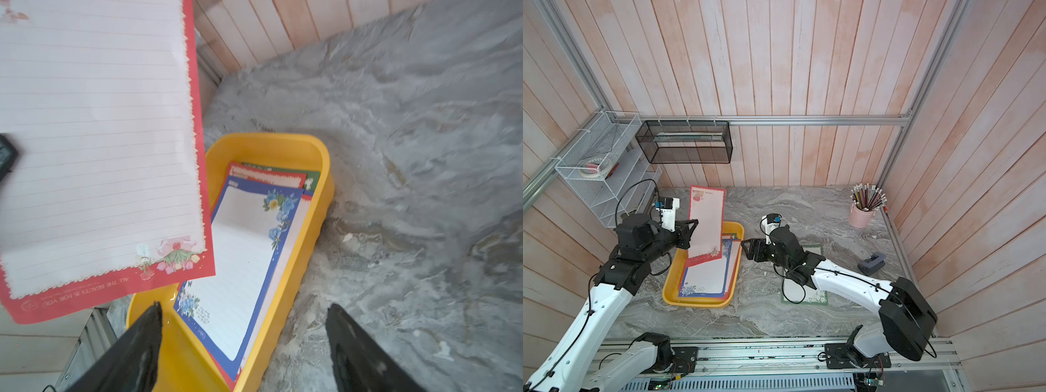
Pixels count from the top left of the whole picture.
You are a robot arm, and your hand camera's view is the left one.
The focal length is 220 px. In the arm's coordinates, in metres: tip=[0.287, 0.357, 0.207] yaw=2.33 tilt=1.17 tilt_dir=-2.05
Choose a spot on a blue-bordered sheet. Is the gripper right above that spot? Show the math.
Blue-bordered sheet: pixel (242, 254)
Going straight down, the gripper lands at: (364, 338)
Gap right in the image ≈ -0.155 m
Gap up in the image ≈ 0.113 m
Image right, in the arm's axes = (cos(yaw), sin(yaw)) = (cos(2.33), sin(2.33)) = (-0.688, 0.725)
Image up, in the arm's axes = (-sin(yaw), cos(yaw)) = (-0.725, -0.688)
Move = gap right × image right + gap up × image up = -0.155 × (-0.688, 0.725) + 0.113 × (-0.725, -0.688) = (0.025, -0.190) m
Goal = tip + move = (0.287, 0.357) + (0.025, -0.190) = (0.312, 0.167) m
Distance to move = √(0.025² + (-0.190)²) = 0.192 m
Lined up (within 0.02 m)? 0.192 ≥ 0.02, so no
